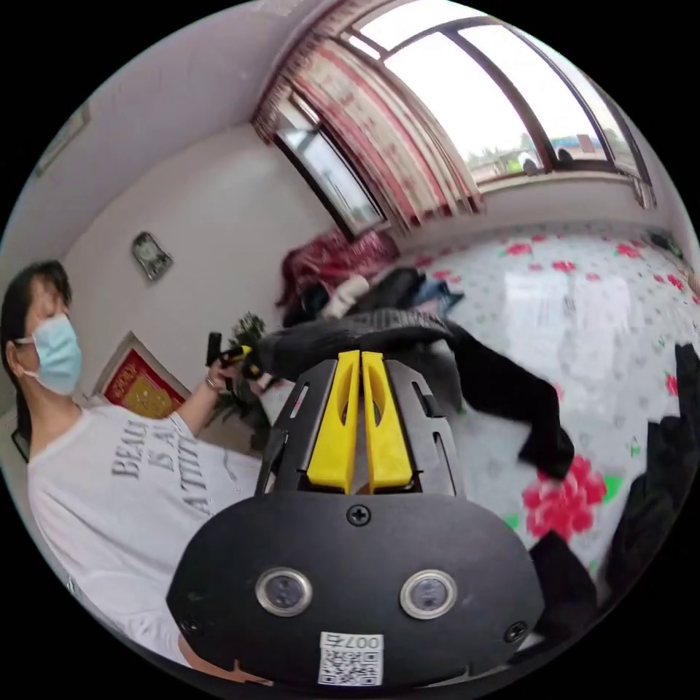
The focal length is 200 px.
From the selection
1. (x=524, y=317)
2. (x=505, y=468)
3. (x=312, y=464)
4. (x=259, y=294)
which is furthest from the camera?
(x=259, y=294)

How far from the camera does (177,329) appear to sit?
143.7 cm

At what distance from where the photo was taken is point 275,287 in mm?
1811

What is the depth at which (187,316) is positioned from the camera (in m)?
1.464

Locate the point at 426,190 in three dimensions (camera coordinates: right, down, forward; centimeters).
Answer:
(60.6, -133.0, 124.7)

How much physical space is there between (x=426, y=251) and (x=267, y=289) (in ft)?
4.984

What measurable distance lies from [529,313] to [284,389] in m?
1.215

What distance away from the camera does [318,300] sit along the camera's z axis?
113.6 cm

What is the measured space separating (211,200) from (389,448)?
2353 mm

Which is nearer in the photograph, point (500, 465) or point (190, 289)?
point (500, 465)

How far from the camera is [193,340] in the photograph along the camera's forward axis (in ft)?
5.023

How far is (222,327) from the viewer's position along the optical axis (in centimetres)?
164.5

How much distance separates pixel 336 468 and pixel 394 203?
6.613 ft

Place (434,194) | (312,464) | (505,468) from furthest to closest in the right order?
1. (434,194)
2. (505,468)
3. (312,464)

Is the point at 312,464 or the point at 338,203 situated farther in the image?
the point at 338,203

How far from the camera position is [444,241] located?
1.520 meters

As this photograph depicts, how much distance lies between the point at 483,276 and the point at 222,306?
6.568 ft

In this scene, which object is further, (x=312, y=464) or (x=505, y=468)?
(x=505, y=468)

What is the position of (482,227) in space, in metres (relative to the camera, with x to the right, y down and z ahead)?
(1.044, -1.027, 1.233)

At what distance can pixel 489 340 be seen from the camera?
1.984 feet

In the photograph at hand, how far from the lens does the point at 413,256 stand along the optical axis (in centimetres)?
170.9

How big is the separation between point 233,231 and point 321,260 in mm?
903

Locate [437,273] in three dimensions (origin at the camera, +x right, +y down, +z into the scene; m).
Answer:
(0.565, -0.543, 1.200)
